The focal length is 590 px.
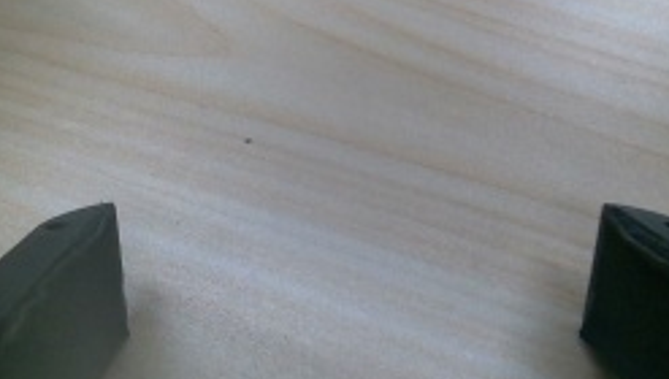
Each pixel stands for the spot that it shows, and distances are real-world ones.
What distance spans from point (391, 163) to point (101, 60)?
0.069 m

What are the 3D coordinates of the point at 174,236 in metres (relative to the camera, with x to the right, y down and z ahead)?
(-0.030, 0.009, 0.110)

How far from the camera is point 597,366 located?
0.334 feet

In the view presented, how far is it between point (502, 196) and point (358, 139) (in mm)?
31

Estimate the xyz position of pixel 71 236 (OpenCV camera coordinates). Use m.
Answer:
(-0.036, 0.006, 0.078)

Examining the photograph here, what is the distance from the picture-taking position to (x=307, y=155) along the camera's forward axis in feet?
0.394

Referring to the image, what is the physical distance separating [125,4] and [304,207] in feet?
0.228

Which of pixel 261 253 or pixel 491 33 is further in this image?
pixel 491 33

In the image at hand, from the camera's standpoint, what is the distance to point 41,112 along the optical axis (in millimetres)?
123

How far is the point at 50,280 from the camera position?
0.225 feet

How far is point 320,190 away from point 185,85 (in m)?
0.039

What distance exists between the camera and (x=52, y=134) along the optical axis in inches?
4.73

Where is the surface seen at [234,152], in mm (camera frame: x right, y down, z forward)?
(-21, -7, 120)

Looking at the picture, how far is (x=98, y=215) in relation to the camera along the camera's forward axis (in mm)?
84

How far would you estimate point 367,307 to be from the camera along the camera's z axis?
0.105 meters

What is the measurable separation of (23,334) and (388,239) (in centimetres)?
6.6

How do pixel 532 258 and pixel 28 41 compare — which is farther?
pixel 28 41

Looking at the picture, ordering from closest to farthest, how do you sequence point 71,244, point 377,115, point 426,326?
point 71,244, point 426,326, point 377,115

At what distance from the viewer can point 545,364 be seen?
0.329 ft

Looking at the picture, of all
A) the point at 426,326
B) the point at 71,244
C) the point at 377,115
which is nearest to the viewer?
the point at 71,244

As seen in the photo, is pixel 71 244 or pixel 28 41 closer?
pixel 71 244

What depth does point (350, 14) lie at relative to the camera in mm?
140

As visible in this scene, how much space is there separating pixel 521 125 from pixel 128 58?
0.286 ft
